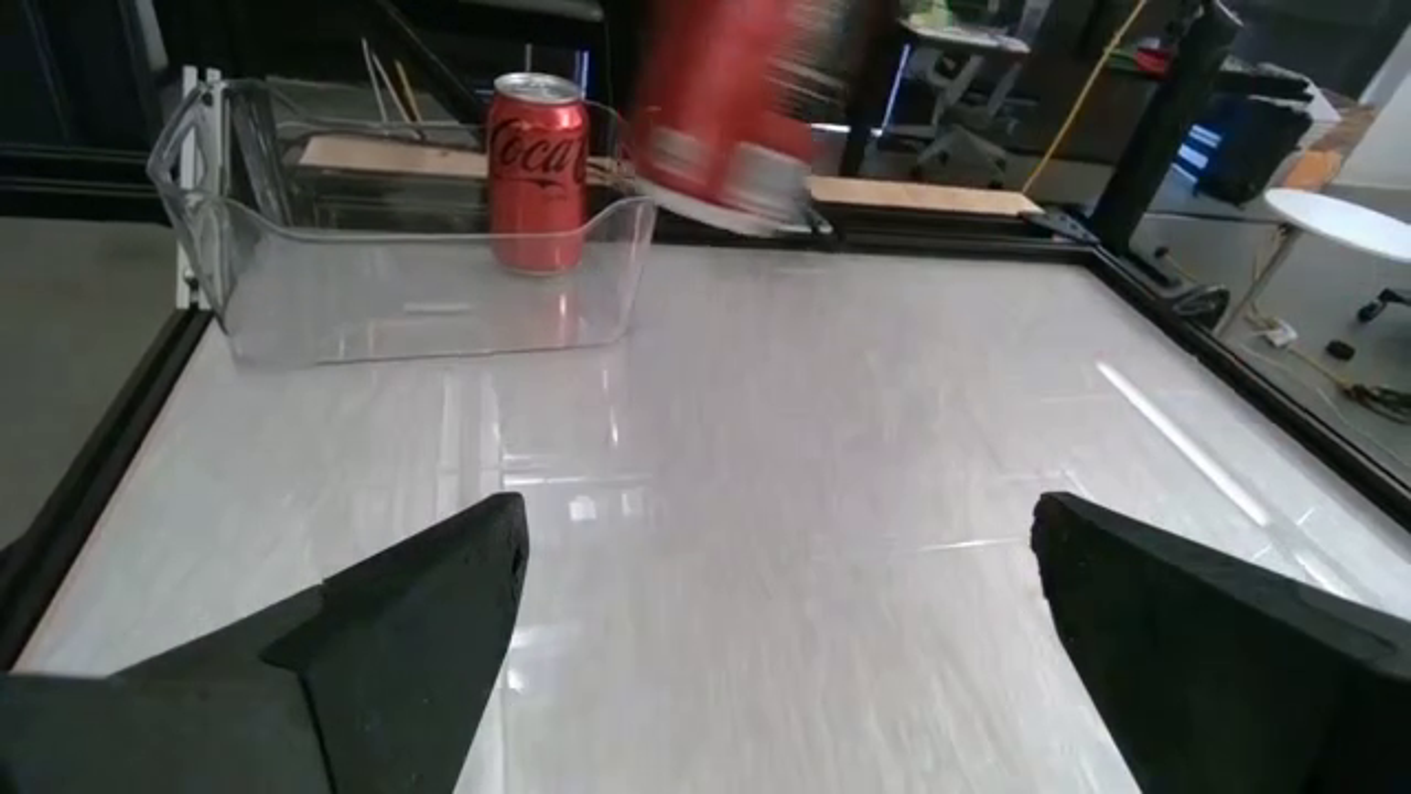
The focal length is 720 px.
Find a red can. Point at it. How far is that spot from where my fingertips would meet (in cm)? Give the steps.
Where the fingertips would meet: at (785, 523), depth: about 10.9 cm
Red can: at (536, 144), depth: about 48.2 cm
Ahead = object depth - fingertip depth = 48.2 - 10.9 = 37.3 cm
Right of the fingertips: about -13.1 cm
Down from the fingertips: about -19.0 cm
Straight-line distance = sqrt(ahead^2 + right^2 + down^2) = sqrt(37.3^2 + (-13.1)^2 + (-19.0)^2) = 43.9 cm
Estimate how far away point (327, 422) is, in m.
0.381
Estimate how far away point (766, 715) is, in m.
0.292
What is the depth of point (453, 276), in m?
0.405
